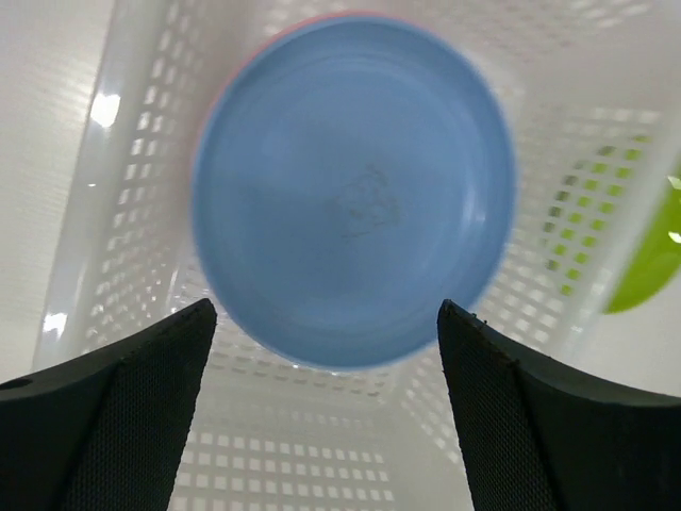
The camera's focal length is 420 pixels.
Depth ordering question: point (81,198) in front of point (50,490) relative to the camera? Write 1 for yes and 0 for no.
0
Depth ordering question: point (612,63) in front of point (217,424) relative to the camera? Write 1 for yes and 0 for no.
1
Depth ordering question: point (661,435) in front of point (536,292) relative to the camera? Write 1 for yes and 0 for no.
1
